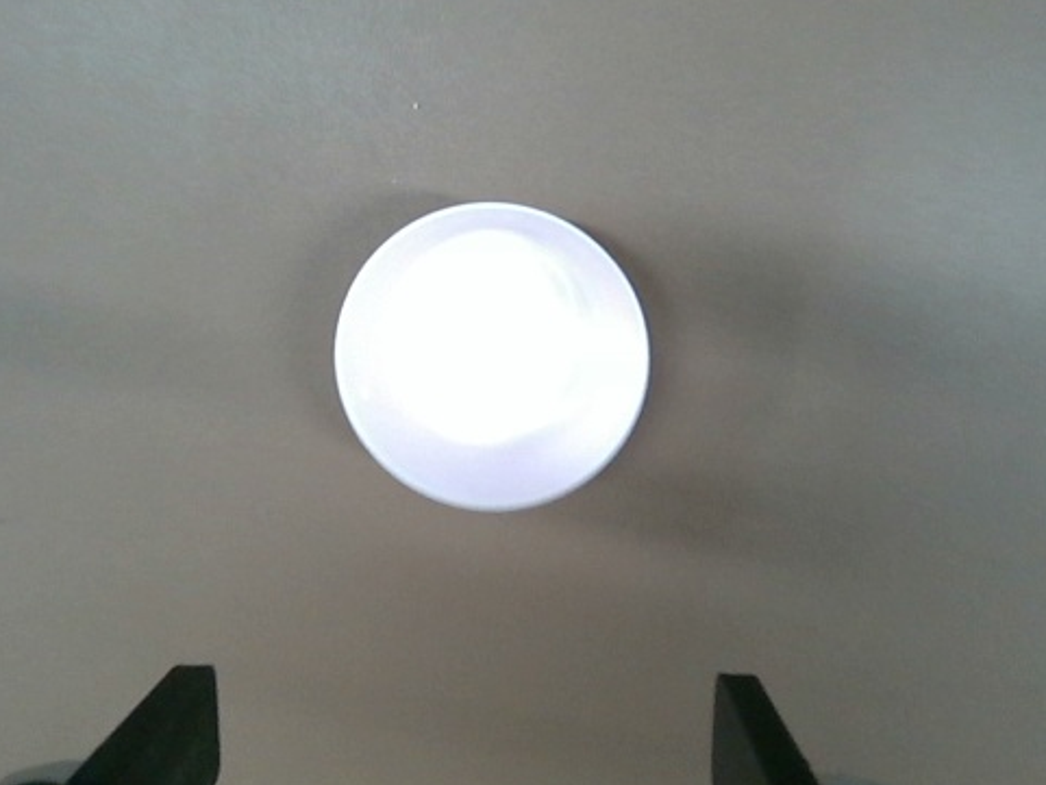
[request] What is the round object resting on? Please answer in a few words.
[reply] A plain brownish-grey surface
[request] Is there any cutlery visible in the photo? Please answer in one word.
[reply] No
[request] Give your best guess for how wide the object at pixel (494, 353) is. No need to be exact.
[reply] 13 cm
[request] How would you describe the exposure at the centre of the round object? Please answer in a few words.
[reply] Overexposed and washed out
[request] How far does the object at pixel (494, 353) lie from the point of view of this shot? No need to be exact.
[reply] 35 cm
